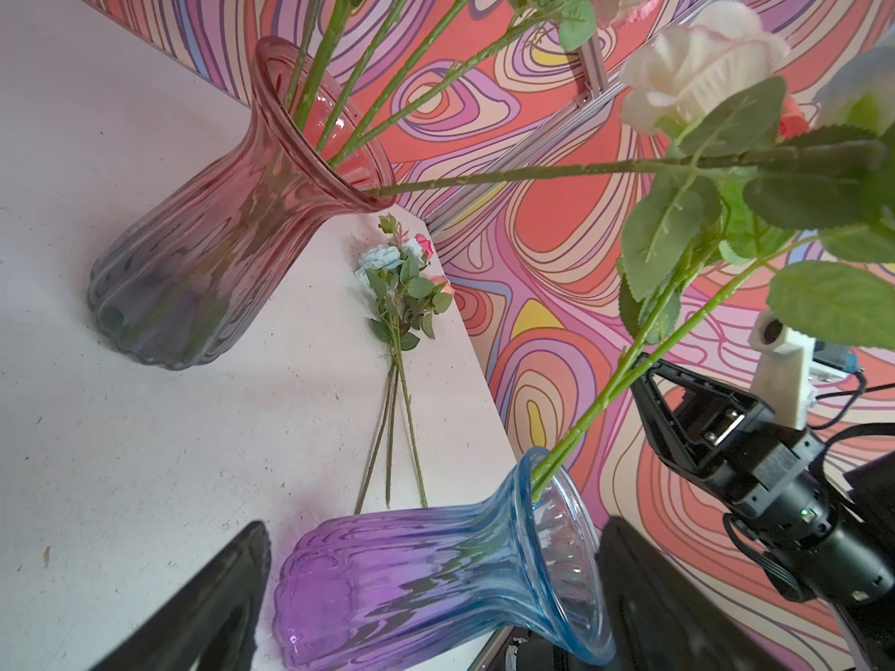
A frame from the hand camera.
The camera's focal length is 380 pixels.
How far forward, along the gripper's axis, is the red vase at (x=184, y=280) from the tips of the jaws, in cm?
~16.7 cm.
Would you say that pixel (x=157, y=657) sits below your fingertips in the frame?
Yes.
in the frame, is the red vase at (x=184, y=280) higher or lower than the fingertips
Higher.
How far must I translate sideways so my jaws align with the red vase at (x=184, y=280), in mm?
Left 155 mm.
